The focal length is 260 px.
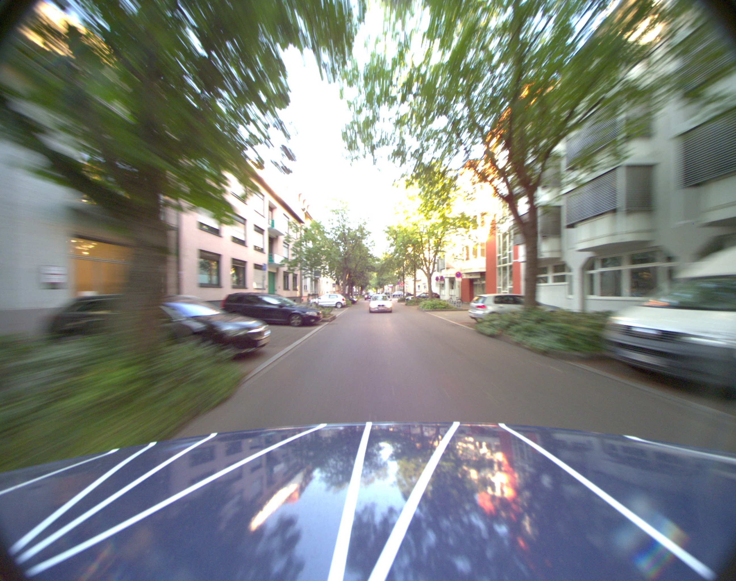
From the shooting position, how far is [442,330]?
450 inches

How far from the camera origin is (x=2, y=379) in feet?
10.5

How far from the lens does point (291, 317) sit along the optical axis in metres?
12.0

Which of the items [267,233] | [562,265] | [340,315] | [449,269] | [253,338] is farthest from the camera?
[449,269]

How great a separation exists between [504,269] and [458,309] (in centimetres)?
757

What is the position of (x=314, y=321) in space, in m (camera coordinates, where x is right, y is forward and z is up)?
(-2.55, 11.92, -1.29)

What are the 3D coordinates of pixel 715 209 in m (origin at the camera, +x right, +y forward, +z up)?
(9.79, 7.31, 2.37)

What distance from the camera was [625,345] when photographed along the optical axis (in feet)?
14.6

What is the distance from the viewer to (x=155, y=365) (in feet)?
10.8

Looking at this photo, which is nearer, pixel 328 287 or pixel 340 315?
pixel 340 315

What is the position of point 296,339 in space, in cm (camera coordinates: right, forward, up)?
(-263, 934, -165)

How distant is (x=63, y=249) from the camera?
297 inches

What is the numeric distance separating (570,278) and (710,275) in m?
11.3

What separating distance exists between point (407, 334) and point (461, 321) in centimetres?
586

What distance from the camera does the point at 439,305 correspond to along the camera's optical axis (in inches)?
856

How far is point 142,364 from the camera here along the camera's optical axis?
10.5 ft

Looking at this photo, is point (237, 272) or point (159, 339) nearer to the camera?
point (159, 339)

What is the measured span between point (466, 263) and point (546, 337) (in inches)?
816

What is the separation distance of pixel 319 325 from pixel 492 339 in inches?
325

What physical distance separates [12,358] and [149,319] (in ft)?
8.64

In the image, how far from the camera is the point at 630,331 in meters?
4.49

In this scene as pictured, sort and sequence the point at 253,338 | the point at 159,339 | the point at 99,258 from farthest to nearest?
1. the point at 99,258
2. the point at 253,338
3. the point at 159,339

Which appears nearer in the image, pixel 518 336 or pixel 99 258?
pixel 518 336
